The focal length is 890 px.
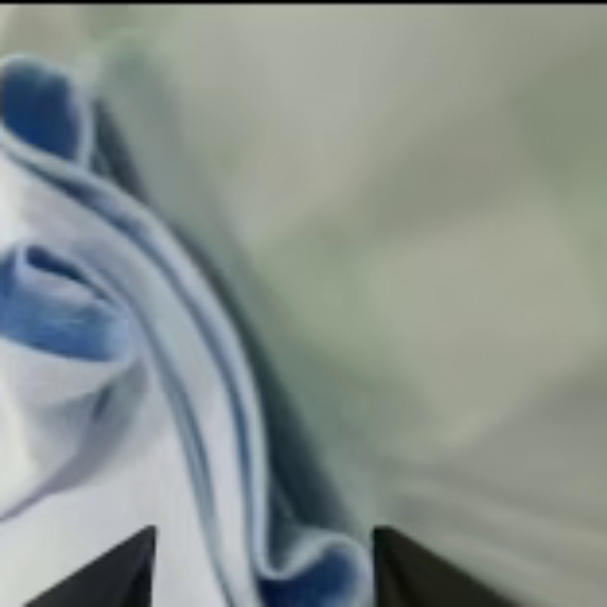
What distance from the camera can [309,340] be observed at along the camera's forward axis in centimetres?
18.0

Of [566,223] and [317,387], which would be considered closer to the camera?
[566,223]

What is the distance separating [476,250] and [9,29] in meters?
0.135

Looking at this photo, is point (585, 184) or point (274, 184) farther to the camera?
point (274, 184)

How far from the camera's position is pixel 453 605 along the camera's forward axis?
0.150 m

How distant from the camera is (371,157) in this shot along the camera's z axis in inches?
5.87

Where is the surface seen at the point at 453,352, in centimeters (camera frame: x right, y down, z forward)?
(2.5, 0.8, 15.3)

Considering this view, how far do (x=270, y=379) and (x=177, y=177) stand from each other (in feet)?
0.157

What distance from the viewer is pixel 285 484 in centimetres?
20.8

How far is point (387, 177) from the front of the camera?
14.8cm

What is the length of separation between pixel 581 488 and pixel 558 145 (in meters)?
0.055

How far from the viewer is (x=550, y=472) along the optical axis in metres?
0.147

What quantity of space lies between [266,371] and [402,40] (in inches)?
3.27

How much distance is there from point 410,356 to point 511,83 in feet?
0.175

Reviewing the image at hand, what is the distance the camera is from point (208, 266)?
196mm

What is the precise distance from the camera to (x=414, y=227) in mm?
149

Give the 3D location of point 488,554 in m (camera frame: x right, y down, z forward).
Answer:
(0.035, 0.047, 0.166)

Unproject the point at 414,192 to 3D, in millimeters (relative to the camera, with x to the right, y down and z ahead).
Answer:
(18, -18, 146)

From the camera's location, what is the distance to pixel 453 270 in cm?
14.6

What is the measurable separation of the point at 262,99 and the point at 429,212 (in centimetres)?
3.9
